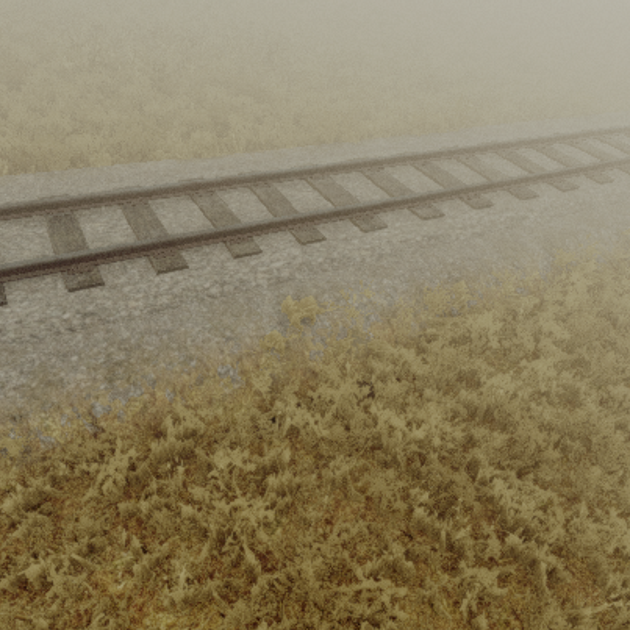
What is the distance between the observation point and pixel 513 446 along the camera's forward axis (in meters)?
5.41

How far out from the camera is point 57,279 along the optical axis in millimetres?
6544

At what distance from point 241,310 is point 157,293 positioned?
1094mm

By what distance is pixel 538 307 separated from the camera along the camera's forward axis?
8.10m

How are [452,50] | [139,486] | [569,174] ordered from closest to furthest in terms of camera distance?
[139,486], [569,174], [452,50]

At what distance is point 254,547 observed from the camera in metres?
4.56

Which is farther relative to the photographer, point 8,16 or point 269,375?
point 8,16

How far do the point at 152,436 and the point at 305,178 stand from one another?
18.6ft

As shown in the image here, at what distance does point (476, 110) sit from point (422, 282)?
9229mm

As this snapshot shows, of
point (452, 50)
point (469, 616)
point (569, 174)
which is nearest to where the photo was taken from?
point (469, 616)

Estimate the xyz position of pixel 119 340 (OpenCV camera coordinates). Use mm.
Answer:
(-2290, 314, 5990)

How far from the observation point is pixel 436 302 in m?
7.13

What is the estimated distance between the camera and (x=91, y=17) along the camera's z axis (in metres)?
17.3

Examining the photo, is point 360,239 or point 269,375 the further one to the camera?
point 360,239

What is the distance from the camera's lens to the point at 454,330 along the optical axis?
709cm

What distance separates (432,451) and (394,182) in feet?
19.4

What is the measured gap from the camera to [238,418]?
5233mm

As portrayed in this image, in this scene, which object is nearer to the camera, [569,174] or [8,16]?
[569,174]

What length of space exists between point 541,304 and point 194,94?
9.95 metres

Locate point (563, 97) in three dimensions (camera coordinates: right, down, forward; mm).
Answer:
(8261, -7140, 16809)

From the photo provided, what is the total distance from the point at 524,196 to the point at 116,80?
1050 centimetres

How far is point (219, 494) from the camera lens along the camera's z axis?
480 centimetres

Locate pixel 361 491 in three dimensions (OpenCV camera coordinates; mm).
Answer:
(513, 1922, 5270)
